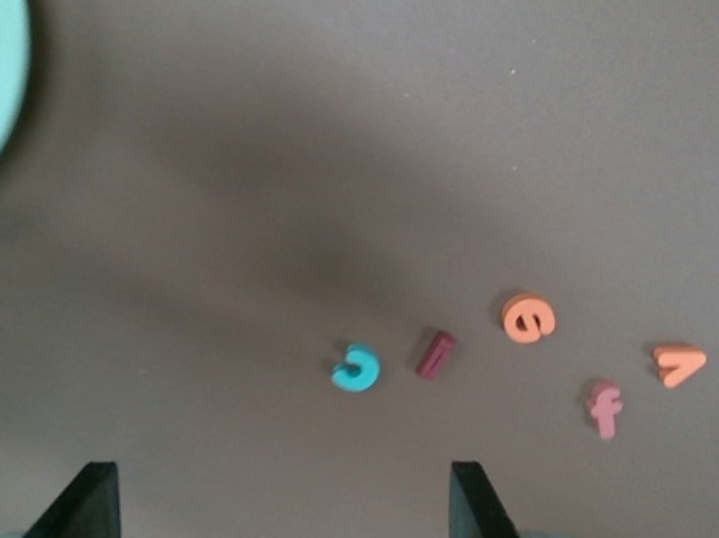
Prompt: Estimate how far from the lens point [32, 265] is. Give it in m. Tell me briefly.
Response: Along the camera's viewing axis, point [32, 265] is 0.300 metres out.

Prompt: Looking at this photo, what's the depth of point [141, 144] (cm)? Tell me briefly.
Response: The camera is separated from point [141, 144] by 27.9 centimetres.

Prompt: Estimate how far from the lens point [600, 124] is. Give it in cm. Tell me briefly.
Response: The estimated depth of point [600, 124] from the camera is 28.8 centimetres.

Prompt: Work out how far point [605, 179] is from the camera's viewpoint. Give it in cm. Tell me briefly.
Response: Point [605, 179] appears at a camera distance of 29.9 centimetres.

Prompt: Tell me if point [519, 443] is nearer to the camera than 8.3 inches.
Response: no

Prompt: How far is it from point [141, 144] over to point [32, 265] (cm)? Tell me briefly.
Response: The segment joining point [141, 144] and point [32, 265] has a length of 8.8 centimetres.

